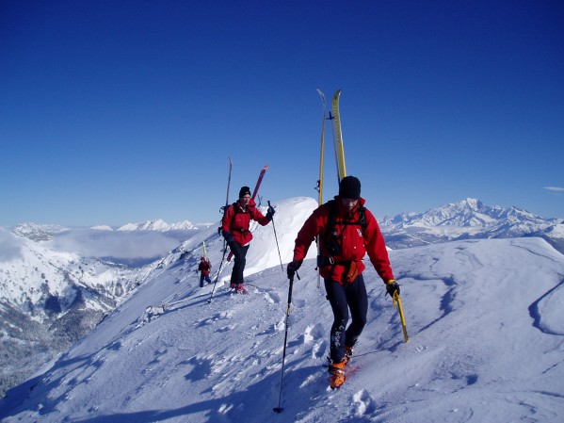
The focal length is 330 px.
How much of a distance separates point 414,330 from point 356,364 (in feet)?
4.35

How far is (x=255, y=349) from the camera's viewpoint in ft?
22.7

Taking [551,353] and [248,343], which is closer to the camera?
[551,353]

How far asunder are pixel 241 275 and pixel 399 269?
5.21m

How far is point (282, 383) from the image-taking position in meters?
5.29

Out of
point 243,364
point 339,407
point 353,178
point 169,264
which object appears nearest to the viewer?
point 339,407

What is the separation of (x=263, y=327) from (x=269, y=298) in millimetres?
1945

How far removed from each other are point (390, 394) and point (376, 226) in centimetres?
225

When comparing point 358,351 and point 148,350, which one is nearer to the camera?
point 358,351

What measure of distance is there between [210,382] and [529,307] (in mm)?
5832

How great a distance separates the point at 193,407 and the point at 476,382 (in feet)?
14.5

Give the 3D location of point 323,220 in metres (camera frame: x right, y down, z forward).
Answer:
(0.65, 0.15, 5.10)

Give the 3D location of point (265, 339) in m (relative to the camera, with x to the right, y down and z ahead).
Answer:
(-0.38, 2.86, 7.23)

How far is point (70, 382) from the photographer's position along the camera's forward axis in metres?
9.44

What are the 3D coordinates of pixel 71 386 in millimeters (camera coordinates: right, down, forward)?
(-5900, 4910, 9096)

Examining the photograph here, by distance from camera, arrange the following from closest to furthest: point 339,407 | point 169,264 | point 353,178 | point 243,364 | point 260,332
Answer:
point 339,407 < point 353,178 < point 243,364 < point 260,332 < point 169,264

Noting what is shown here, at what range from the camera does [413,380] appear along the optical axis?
4284mm

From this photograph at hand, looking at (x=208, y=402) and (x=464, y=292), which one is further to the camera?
(x=464, y=292)

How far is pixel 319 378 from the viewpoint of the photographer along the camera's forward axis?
5.00 metres

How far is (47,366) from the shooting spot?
15.8m

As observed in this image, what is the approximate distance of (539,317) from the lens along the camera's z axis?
5.13 m

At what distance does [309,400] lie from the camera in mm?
4555

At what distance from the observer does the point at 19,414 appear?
30.3ft
